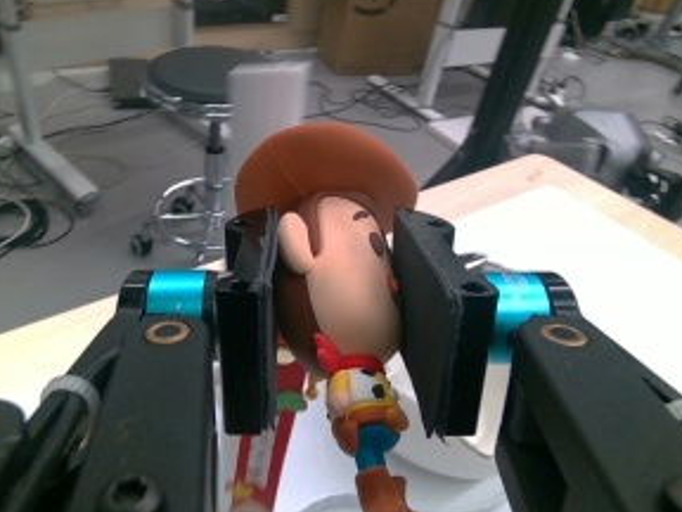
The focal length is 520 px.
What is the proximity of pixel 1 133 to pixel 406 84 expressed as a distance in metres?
1.80

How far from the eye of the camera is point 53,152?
59.31 inches

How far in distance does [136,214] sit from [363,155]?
147.4 cm

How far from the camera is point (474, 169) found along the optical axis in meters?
1.49

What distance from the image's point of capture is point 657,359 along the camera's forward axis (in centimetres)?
46.0

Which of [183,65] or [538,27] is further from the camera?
[538,27]

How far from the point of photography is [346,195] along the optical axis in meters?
0.13

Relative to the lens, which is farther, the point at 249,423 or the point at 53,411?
the point at 249,423

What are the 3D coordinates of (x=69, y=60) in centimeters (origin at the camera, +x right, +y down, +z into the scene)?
(-84.8, -61.2, 151.6)

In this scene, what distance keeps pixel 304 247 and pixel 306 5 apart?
281.1 cm

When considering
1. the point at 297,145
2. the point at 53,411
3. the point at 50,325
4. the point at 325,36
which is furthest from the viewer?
the point at 325,36

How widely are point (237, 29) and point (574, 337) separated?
274.1 cm

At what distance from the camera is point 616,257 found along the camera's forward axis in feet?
1.87

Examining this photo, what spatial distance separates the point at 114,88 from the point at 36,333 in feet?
6.18

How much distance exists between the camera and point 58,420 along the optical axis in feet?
0.20

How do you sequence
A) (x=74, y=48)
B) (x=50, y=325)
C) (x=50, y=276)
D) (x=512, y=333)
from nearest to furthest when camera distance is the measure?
(x=512, y=333) < (x=50, y=325) < (x=50, y=276) < (x=74, y=48)

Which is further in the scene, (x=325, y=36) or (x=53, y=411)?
(x=325, y=36)

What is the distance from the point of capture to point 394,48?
257.4cm

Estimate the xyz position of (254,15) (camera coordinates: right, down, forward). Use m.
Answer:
(-0.434, -1.197, 2.507)

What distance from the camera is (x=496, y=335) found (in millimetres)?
86

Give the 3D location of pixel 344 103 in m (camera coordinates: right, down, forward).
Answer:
(0.010, -0.692, 2.332)

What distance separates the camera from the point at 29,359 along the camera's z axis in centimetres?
34.5

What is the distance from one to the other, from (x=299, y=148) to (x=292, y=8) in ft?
9.06
